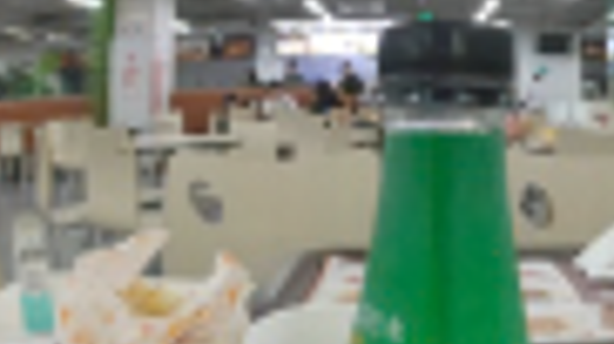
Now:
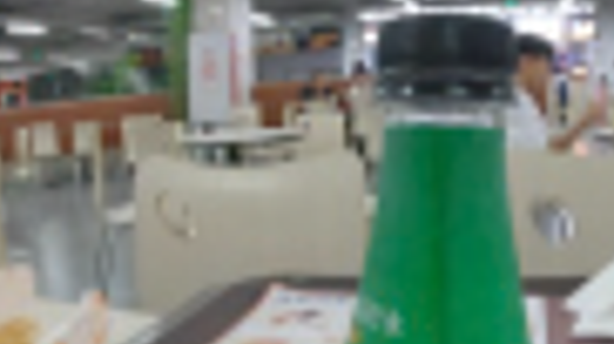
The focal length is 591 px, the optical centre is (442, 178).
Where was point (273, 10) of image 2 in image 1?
[191, 16]
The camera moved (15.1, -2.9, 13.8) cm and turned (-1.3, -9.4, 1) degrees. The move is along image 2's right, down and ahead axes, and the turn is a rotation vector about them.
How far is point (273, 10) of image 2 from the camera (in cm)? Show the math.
Match in image 1: (191, 16)
Lens distortion: too large to triangulate
Depth ≈ 745.5 cm
